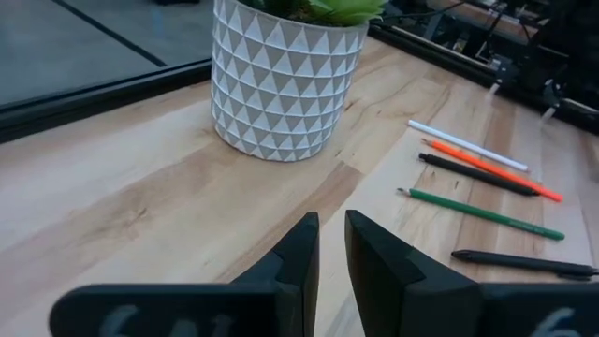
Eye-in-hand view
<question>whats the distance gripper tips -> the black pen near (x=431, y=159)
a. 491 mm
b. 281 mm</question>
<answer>b</answer>
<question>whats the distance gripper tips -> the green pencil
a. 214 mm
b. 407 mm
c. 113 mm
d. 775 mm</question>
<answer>a</answer>
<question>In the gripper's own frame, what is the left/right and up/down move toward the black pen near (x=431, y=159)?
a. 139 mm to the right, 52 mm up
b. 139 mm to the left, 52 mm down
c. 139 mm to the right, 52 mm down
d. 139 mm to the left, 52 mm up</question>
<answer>c</answer>
